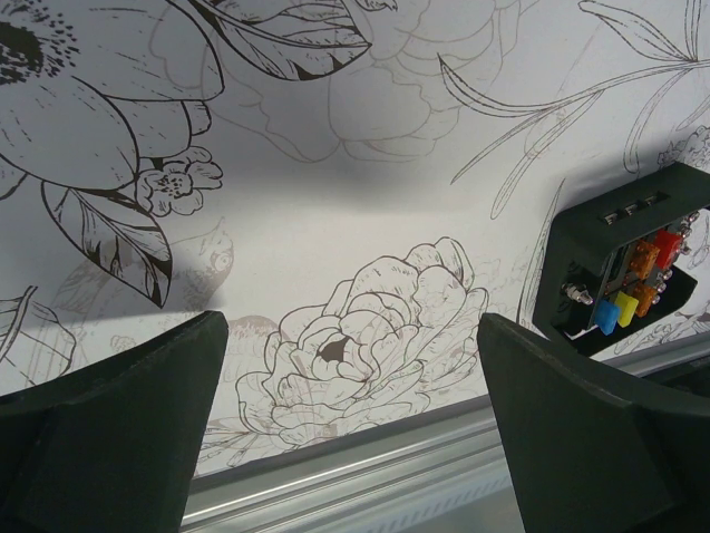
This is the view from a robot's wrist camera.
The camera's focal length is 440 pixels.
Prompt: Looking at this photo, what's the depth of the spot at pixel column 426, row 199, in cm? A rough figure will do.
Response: 17

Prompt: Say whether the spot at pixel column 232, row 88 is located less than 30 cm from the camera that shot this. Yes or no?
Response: Yes.

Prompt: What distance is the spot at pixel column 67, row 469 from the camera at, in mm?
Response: 69

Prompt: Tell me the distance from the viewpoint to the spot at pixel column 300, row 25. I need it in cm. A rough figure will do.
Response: 12

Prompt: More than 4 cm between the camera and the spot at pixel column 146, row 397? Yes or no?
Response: Yes.

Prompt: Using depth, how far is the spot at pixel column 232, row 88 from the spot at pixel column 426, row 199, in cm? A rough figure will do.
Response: 8

